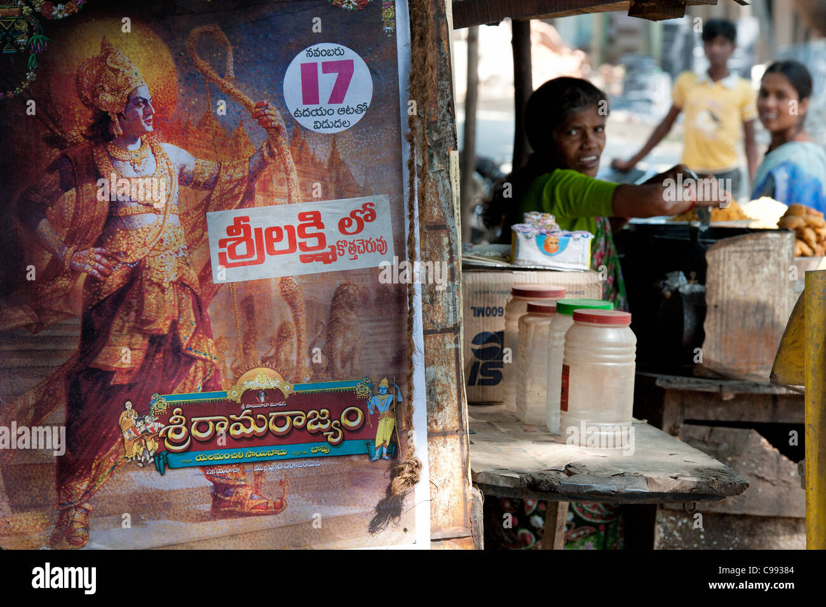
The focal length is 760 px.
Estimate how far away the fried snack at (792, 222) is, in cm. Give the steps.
Opposite edges: (777, 223), (808, 226)
Actual size ≈ 12.7 cm
Apparent size = √((808 - 777)² + (226 - 223)²) = 31 px
Distance from the camera = focal length × actual size / apparent size = 760 × 12.7 / 31 = 311.4 cm
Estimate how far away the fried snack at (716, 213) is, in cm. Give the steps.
Opposite edges: (671, 219), (746, 214)
Actual size ≈ 32.6 cm
Apparent size = √((746 - 671)² + (219 - 214)²) = 75 px
Distance from the camera = focal length × actual size / apparent size = 760 × 32.6 / 75 = 330.3 cm
